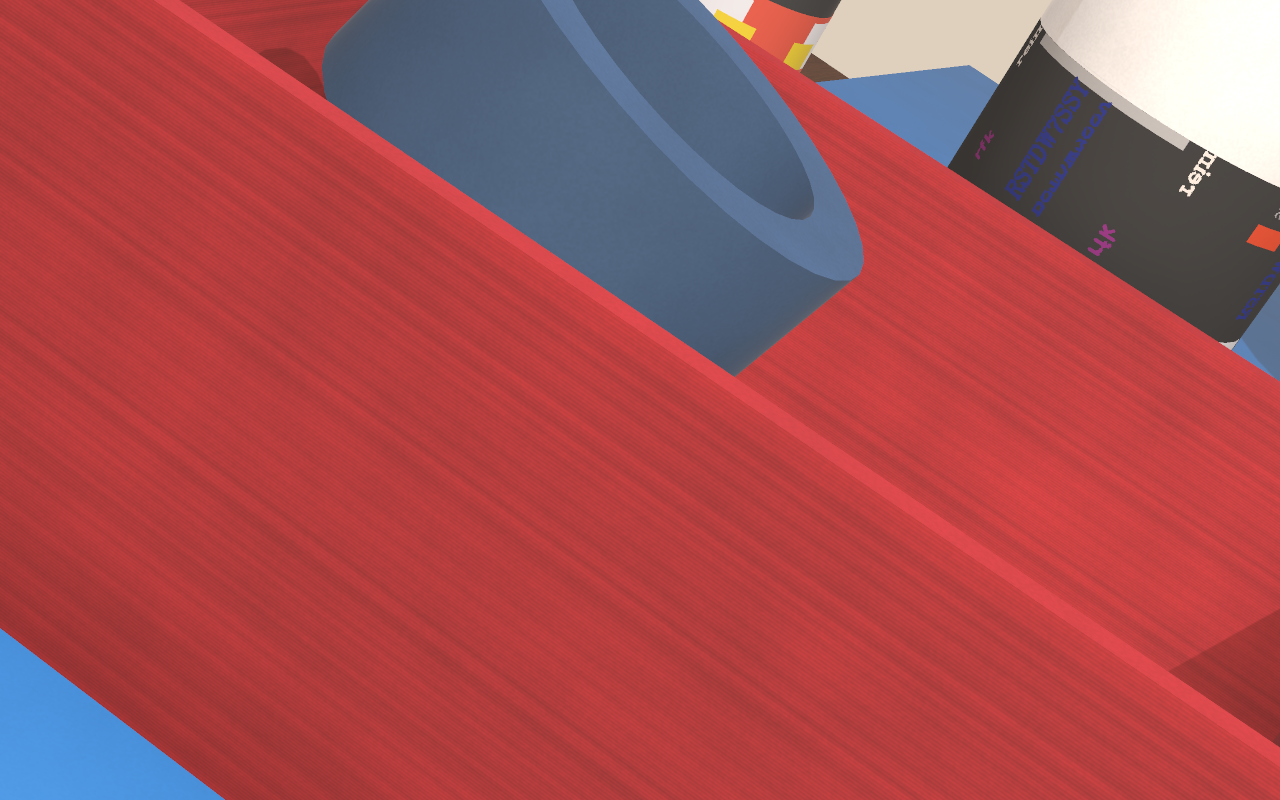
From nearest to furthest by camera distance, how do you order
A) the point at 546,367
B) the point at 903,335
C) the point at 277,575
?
the point at 546,367 < the point at 277,575 < the point at 903,335

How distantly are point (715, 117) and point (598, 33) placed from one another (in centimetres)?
3.1

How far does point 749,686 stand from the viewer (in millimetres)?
321

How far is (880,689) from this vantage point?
0.313m

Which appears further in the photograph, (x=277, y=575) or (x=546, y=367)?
(x=277, y=575)

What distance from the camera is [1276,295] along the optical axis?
1.128 m

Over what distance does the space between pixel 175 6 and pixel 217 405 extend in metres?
0.067

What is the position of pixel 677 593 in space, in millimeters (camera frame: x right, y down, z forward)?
(6, 31, 321)

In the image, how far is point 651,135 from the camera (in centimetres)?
35.7

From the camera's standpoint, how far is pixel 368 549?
1.116ft

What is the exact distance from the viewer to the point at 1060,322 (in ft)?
1.593

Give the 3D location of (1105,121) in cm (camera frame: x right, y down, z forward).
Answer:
(11.1, -6.7, 48.5)

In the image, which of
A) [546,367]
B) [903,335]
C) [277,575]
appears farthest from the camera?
[903,335]

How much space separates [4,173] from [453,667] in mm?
115

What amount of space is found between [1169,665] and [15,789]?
11.07 inches

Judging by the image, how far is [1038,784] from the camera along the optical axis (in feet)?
1.008

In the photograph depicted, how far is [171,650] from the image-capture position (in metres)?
0.360

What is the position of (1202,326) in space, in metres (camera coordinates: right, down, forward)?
(0.139, -0.018, 0.502)

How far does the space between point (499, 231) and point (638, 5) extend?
132 mm

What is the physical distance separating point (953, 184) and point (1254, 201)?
0.235 ft

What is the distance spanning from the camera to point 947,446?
1.650 ft

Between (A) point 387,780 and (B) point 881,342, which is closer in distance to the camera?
(A) point 387,780

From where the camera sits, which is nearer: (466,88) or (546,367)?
(546,367)
